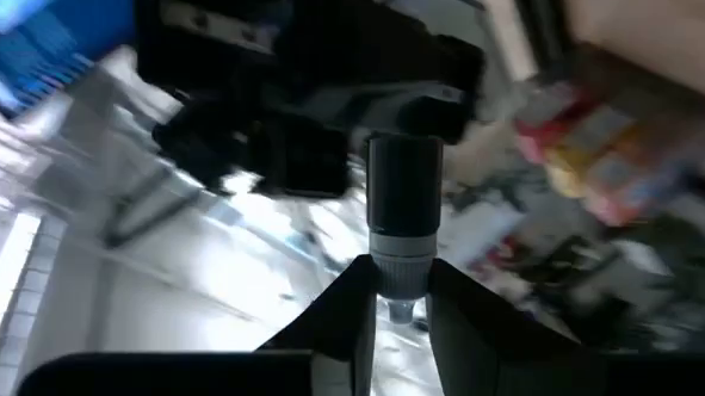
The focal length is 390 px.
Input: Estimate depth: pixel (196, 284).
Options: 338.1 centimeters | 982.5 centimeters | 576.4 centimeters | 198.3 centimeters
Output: 338.1 centimeters
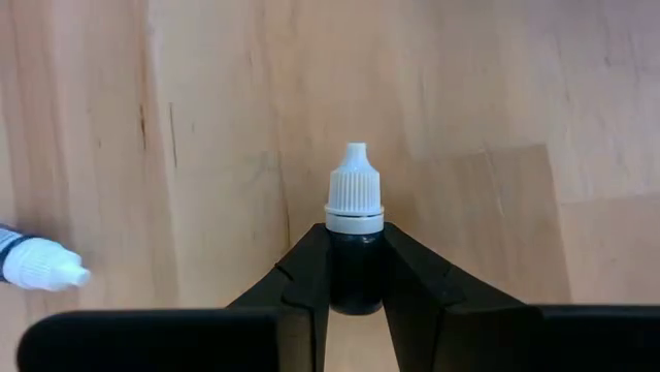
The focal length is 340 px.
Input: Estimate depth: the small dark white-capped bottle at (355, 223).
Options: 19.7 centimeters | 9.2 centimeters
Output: 9.2 centimeters
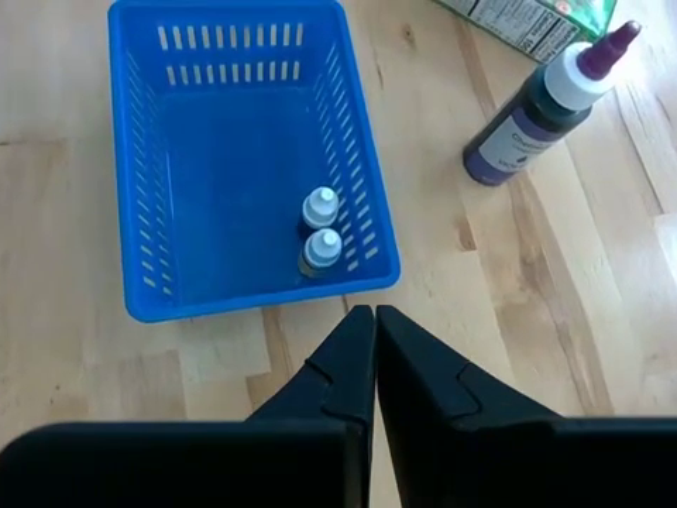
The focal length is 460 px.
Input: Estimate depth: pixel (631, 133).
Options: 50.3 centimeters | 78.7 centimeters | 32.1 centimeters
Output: 32.1 centimeters
